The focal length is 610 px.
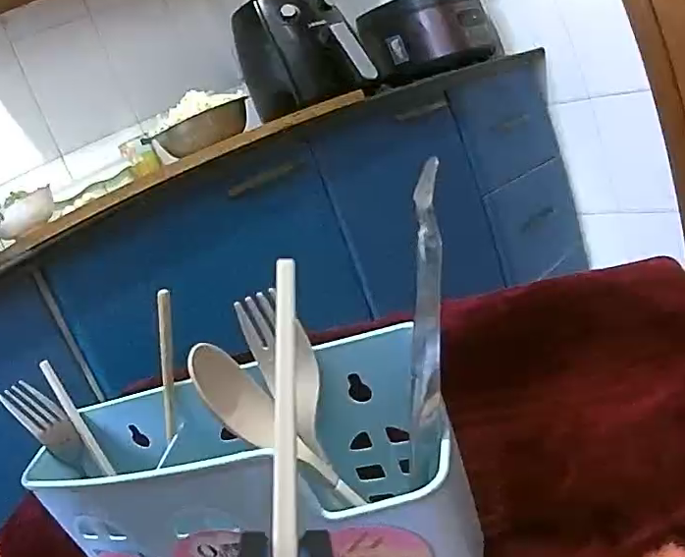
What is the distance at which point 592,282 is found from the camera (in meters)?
0.464

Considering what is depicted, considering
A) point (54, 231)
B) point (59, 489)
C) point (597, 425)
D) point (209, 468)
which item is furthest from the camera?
point (54, 231)

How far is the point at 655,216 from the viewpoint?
1.355 m

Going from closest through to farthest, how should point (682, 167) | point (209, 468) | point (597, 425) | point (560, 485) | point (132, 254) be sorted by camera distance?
1. point (209, 468)
2. point (560, 485)
3. point (597, 425)
4. point (132, 254)
5. point (682, 167)

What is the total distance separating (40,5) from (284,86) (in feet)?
1.942

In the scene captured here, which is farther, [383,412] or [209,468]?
[383,412]

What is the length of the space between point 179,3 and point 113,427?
134.4 centimetres

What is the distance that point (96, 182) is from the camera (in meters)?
1.152

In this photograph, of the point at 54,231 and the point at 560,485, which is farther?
the point at 54,231

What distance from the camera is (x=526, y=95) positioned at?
4.487 ft

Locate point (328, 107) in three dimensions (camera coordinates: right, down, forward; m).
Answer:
(-0.018, -0.278, 0.949)

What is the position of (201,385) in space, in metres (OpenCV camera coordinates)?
(-0.053, 0.040, 0.221)

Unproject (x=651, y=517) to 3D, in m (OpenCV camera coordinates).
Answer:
(0.148, 0.103, 0.239)

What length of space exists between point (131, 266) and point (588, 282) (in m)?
0.565

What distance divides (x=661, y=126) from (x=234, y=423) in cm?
135.0

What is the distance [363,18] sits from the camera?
1.377 m

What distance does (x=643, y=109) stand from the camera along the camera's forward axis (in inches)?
49.67

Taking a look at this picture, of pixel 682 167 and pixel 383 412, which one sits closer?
pixel 383 412

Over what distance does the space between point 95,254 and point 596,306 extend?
598 millimetres

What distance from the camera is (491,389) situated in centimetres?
37.3

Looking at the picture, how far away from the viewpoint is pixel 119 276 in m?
0.756

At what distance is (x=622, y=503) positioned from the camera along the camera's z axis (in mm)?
251

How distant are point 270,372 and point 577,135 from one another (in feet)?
4.557
